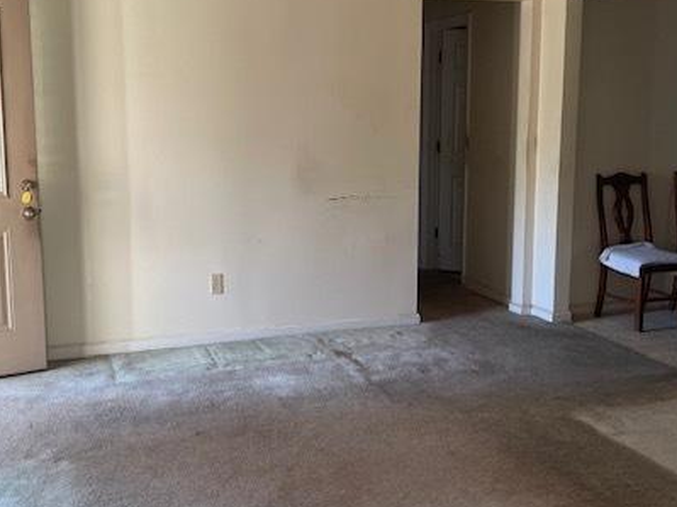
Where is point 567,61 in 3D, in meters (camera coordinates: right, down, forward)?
(1.40, -1.18, 4.62)

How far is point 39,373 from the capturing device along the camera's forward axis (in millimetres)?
3886

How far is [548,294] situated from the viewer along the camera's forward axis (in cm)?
494

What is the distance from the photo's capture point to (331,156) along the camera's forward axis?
4.49 meters

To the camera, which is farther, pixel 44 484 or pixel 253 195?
pixel 253 195

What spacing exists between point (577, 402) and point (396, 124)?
1.95 m

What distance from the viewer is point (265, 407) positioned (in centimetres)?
350

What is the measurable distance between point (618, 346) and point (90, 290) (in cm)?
301

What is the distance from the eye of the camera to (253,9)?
4.16m

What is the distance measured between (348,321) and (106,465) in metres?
2.08

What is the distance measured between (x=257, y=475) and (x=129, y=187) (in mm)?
1902

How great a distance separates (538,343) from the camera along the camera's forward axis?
14.7ft

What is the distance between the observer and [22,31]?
3.59m

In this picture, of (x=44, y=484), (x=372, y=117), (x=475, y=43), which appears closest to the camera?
(x=44, y=484)

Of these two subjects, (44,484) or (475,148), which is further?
(475,148)

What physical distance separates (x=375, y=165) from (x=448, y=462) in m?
2.12

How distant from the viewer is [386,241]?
4.73m

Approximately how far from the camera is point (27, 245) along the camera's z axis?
148 inches

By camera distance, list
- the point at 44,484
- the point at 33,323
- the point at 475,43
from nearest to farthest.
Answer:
the point at 44,484, the point at 33,323, the point at 475,43

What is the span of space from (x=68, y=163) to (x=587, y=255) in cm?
339

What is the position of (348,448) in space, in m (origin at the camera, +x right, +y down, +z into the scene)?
(0.04, 0.78, 3.09)

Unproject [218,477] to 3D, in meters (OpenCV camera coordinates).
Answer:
(-0.45, 0.83, 2.84)

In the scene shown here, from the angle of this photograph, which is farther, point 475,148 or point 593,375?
point 475,148
